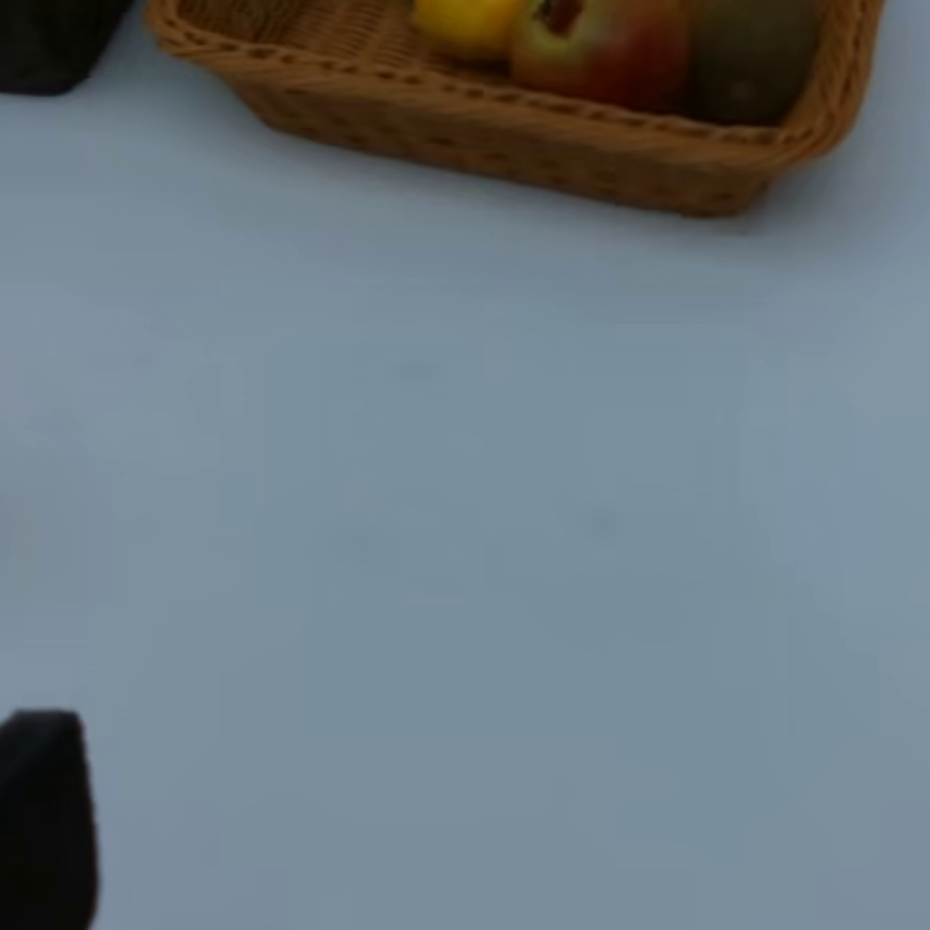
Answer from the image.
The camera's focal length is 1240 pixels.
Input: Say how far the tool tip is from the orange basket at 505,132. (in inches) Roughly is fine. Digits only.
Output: 17
